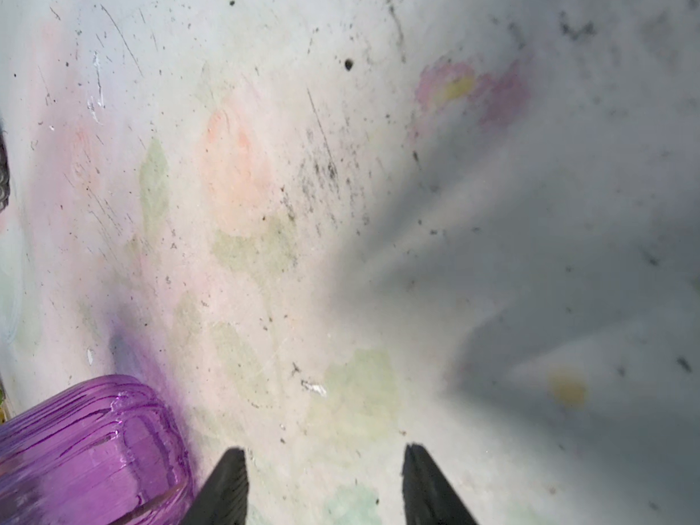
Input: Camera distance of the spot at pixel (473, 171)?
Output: About 99 millimeters.
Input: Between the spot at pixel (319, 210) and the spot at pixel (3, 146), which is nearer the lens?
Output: The spot at pixel (319, 210).
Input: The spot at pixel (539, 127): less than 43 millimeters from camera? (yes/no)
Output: No.
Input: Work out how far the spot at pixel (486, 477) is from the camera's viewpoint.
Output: About 113 millimeters.
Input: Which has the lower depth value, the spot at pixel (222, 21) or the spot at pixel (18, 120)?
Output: The spot at pixel (222, 21).
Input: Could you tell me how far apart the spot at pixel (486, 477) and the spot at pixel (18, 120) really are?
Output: About 395 millimeters.
